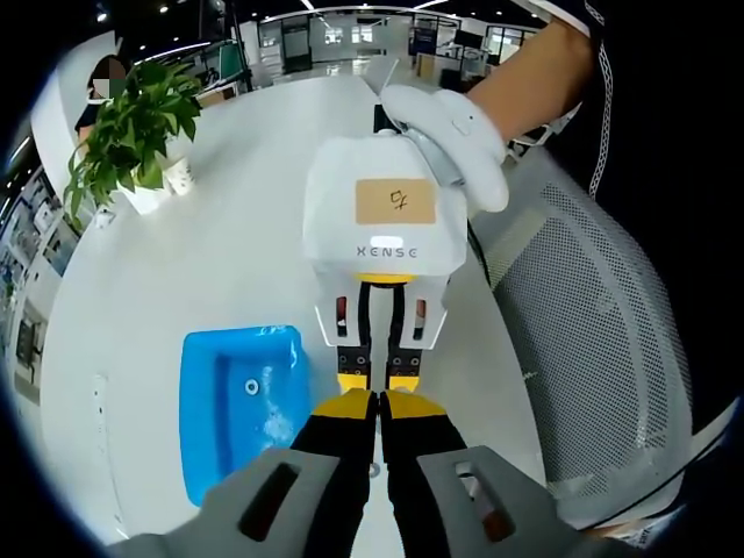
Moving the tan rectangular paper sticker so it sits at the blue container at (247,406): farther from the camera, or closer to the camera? farther
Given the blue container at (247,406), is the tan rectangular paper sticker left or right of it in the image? right
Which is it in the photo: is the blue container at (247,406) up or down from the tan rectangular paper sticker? down
